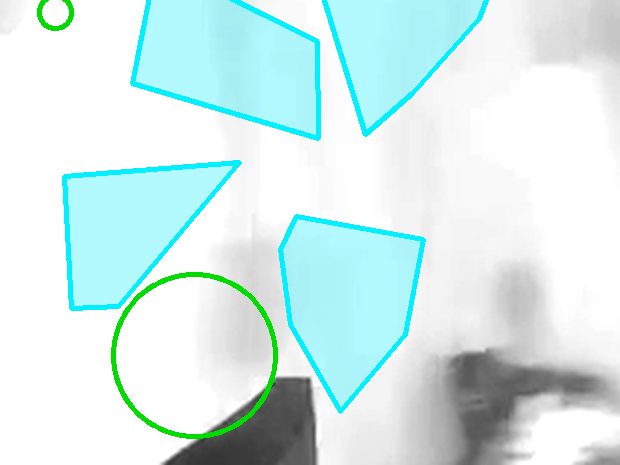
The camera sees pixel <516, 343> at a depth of 23.0 cm.
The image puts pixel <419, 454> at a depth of 22.3 cm.
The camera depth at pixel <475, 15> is 26.4 cm.
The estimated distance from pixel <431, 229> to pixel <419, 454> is 5.7 cm.
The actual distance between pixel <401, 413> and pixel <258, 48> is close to 10.7 cm.
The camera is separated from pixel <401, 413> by 22.6 cm.
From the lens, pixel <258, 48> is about 26.5 cm away.
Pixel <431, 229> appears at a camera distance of 24.2 cm.
